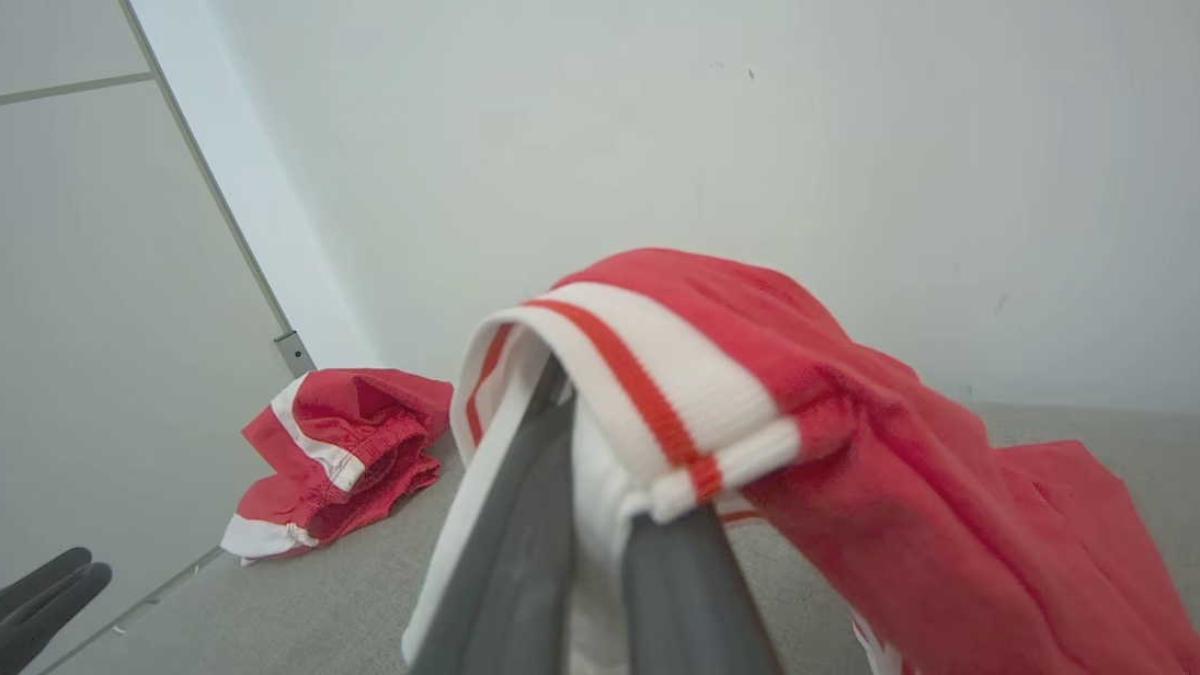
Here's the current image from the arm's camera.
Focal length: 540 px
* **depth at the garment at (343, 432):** 0.410 meters
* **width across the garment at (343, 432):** 0.127 meters
